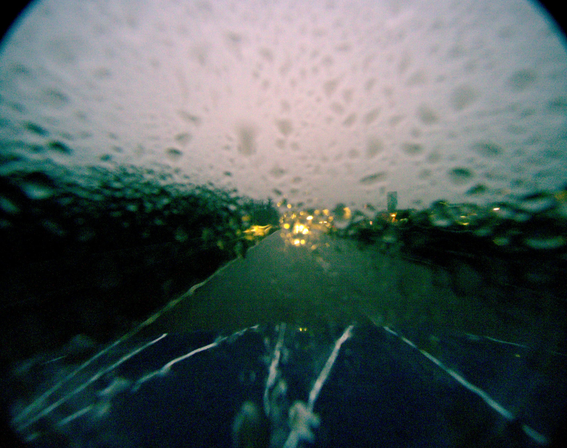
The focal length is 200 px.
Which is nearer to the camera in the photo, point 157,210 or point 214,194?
point 157,210

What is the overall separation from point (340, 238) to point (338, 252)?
929cm

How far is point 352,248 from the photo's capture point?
12.6 m

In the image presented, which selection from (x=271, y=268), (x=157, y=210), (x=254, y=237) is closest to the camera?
(x=271, y=268)

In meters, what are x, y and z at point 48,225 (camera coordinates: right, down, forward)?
(-32.11, -0.11, 27.06)

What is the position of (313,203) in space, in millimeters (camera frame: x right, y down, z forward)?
(489, -386, 3372)

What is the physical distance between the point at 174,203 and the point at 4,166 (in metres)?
32.1

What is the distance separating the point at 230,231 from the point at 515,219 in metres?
69.5

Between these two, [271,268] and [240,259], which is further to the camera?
[240,259]

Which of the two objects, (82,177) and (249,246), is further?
(82,177)

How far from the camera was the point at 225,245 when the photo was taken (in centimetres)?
1042

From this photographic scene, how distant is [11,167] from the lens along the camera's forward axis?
4319 centimetres

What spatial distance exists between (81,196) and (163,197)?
192ft

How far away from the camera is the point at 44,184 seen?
172 feet

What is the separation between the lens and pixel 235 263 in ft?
29.7

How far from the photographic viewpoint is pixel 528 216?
25.7m

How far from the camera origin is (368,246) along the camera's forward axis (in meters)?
13.4

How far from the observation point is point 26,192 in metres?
30.3

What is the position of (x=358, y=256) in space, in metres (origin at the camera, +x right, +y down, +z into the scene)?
(3.62, 1.49, 9.75)

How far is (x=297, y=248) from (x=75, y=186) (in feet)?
252

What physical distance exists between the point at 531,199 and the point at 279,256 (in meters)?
55.2

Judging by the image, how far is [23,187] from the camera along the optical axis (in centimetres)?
3107

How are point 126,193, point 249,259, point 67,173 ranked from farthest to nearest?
point 67,173
point 126,193
point 249,259
